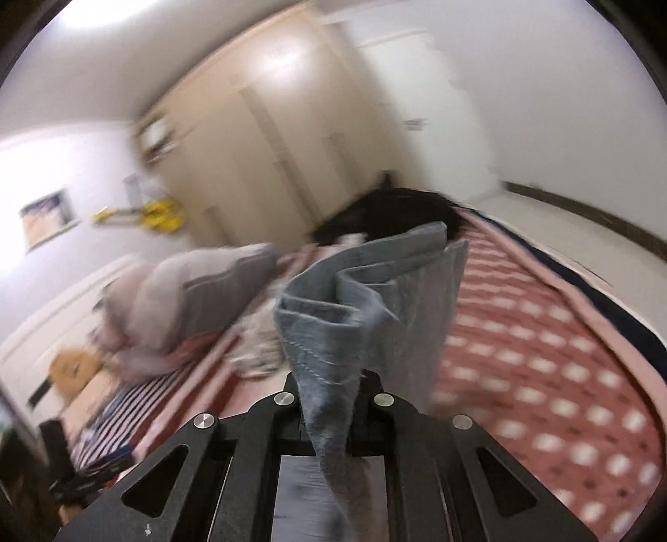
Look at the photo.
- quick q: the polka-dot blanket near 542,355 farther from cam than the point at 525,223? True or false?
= false
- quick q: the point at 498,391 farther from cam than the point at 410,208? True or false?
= false
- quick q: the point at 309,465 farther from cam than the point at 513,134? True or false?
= false
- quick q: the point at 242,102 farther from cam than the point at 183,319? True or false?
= true
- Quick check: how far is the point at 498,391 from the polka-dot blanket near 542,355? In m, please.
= 0.067
